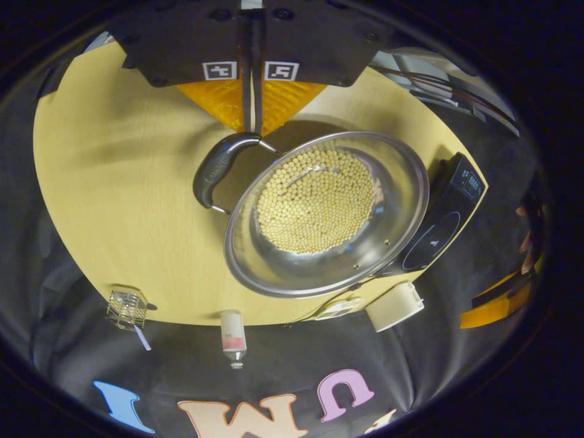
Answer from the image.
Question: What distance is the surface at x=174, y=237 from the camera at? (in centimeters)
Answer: 25.6 centimeters.

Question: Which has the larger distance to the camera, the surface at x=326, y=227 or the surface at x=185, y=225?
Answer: The surface at x=326, y=227.

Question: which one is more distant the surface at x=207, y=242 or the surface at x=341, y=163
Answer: The surface at x=207, y=242.

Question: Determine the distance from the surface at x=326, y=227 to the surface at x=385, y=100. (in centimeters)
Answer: 22.8 centimeters.

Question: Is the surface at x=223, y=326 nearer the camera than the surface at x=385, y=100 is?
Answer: Nope.

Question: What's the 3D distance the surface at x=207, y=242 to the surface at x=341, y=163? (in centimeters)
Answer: 23.1 centimeters.

